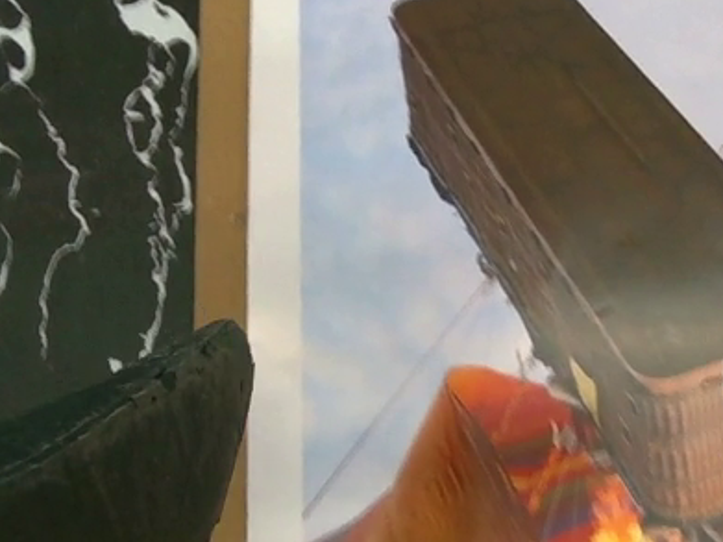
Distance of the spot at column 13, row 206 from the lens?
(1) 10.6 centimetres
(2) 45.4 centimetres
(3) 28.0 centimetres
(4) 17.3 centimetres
3
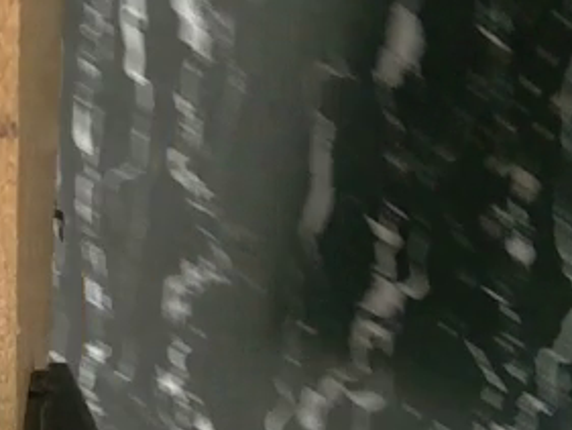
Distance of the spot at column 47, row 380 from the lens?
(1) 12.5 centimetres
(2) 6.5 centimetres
1
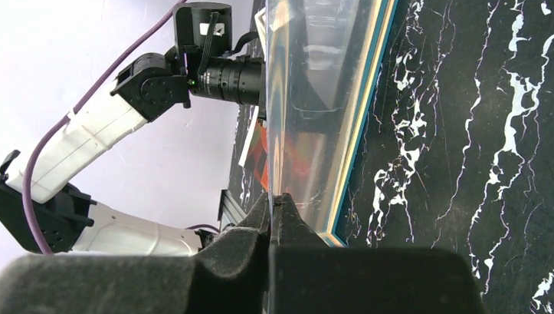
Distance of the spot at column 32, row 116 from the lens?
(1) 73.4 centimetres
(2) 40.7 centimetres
1
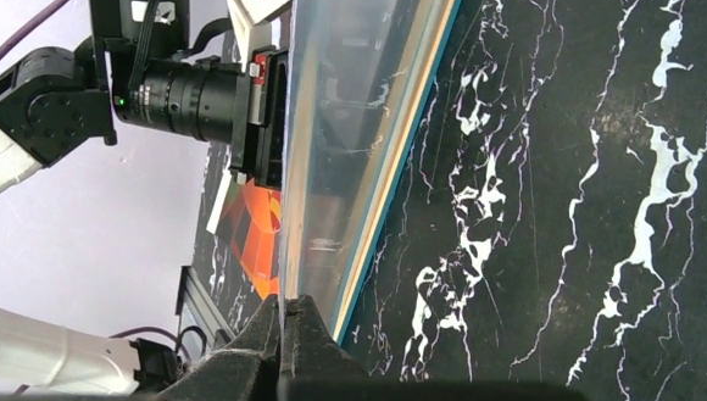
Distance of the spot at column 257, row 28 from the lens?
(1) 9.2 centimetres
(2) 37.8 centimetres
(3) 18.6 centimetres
2
